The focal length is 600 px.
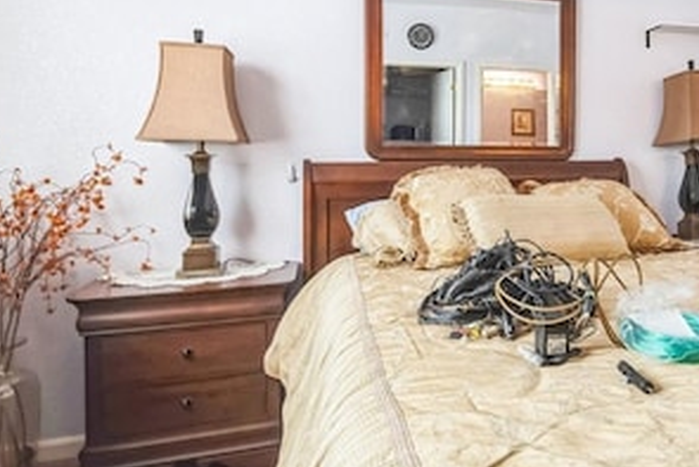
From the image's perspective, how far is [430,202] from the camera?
2.20 m

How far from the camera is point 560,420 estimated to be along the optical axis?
2.70ft

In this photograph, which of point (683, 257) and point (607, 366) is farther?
point (683, 257)

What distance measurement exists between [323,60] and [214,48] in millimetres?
467

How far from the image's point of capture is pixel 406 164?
8.67ft

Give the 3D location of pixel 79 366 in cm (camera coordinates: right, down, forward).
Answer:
(-95, 48, 271)

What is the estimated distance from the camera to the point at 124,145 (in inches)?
103

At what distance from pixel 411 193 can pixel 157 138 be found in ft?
2.92

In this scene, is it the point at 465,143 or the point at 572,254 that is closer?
the point at 572,254

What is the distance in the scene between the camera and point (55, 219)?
2540 mm

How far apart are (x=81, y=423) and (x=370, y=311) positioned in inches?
65.6

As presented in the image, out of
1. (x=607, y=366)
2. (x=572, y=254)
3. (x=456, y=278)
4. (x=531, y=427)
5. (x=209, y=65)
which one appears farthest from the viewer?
(x=209, y=65)

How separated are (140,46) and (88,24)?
0.19m

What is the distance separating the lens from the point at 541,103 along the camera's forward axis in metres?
2.67

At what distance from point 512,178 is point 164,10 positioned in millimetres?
1572

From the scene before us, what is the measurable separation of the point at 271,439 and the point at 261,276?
573 mm

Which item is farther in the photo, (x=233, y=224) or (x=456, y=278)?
(x=233, y=224)

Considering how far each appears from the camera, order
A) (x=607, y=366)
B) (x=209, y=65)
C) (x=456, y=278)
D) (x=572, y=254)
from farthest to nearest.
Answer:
(x=209, y=65) > (x=572, y=254) > (x=456, y=278) > (x=607, y=366)

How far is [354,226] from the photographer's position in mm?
2472

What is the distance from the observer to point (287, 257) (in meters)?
2.70

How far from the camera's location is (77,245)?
8.67 ft

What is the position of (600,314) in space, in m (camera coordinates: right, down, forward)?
(0.51, 0.16, 1.14)

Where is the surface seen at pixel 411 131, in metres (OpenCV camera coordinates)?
(0.29, -0.45, 2.65)
